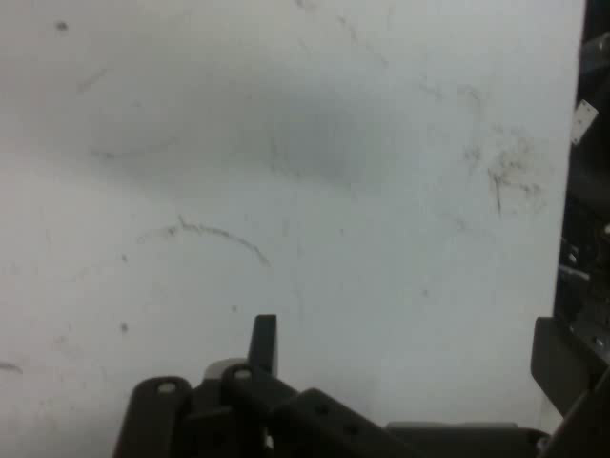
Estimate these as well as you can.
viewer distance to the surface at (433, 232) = 31.3 cm
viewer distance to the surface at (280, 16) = 29.2 cm
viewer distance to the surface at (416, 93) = 30.4 cm
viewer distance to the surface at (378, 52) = 30.0 cm
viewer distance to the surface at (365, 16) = 29.7 cm
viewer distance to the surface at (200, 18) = 28.7 cm
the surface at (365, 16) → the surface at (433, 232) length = 11.8 cm
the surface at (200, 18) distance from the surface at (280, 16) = 4.0 cm
